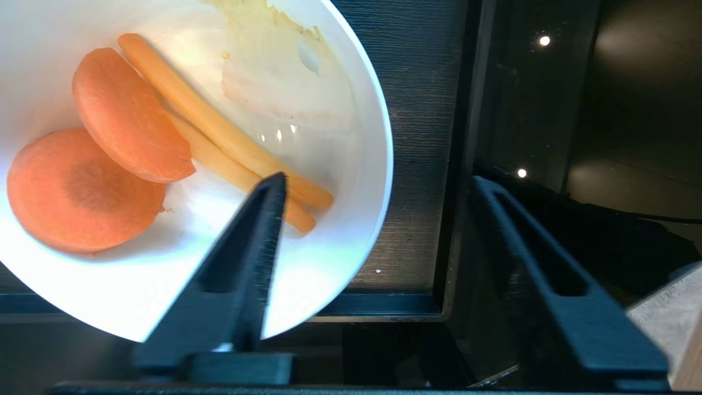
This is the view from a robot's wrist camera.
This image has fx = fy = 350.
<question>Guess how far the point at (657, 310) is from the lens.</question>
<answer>Around 73.3 centimetres</answer>
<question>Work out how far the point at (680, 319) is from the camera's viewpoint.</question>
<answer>Around 74.5 centimetres</answer>
